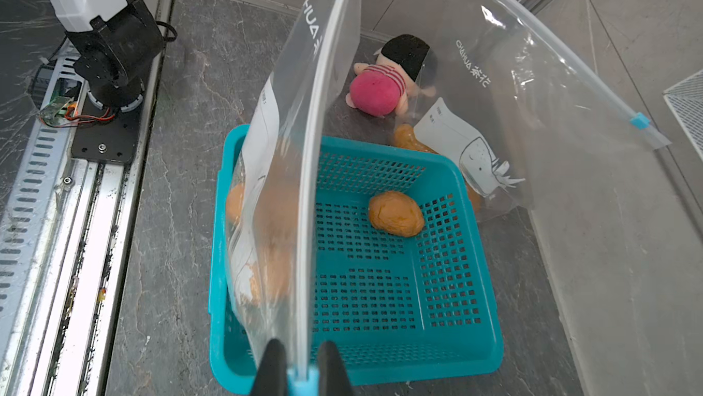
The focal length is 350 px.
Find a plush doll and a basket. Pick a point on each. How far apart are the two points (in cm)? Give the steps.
Plush doll: pixel (383, 86), depth ≈ 59.8 cm
Basket: pixel (404, 298), depth ≈ 51.2 cm
Difference in the image plane ≈ 30.7 cm
Depth difference = 59.8 - 51.2 = 8.6 cm
Straight-line distance = sqrt(difference in the image plane^2 + depth difference^2) = sqrt(30.7^2 + 8.6^2) = 31.9 cm
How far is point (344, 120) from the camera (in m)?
0.619
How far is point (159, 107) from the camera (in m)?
0.503
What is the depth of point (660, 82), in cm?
54.5
